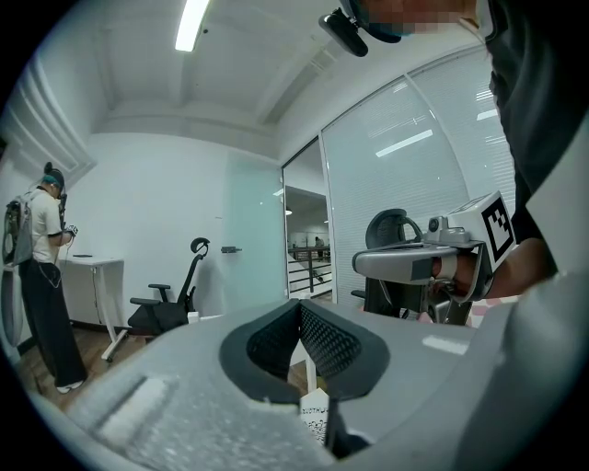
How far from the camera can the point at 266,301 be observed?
68.49 inches

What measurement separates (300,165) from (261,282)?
5.912 feet

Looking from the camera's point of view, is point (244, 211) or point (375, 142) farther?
point (244, 211)

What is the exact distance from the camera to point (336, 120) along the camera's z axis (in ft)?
3.903

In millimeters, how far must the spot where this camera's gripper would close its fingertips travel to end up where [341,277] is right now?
1179

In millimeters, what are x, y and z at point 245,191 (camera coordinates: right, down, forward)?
(-666, -553, 1744)

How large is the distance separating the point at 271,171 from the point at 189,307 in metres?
1.991

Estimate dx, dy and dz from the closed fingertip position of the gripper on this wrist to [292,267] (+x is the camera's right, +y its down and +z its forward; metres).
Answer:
(-0.058, 0.533, 2.209)

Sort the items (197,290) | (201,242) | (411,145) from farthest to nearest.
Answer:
(197,290), (201,242), (411,145)

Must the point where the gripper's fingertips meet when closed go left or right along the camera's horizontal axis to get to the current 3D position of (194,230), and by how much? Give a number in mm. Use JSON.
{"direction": "left", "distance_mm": 1152}

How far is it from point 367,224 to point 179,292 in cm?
198.6

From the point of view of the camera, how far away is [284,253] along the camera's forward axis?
6.474 feet

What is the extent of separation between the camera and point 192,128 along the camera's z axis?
1.385m

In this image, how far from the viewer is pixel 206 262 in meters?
1.410

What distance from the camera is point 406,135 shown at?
69.7 cm

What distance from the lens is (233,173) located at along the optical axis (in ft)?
5.480

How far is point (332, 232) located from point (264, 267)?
1.029 meters

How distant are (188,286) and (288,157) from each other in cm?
199.3

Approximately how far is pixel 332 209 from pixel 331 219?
0.097m

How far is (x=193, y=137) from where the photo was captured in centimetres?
139.5

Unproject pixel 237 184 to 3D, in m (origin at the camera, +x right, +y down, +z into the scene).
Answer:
(-0.758, -0.646, 1.698)

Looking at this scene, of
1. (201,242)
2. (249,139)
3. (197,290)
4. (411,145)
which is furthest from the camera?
(249,139)

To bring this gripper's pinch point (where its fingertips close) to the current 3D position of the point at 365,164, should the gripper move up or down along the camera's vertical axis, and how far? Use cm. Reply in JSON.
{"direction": "up", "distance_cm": 61.4}

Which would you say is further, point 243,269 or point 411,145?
point 243,269

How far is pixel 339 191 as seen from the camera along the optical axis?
1.211 meters

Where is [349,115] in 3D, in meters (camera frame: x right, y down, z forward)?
(0.532, -1.161, 1.063)

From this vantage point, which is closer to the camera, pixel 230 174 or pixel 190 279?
pixel 190 279
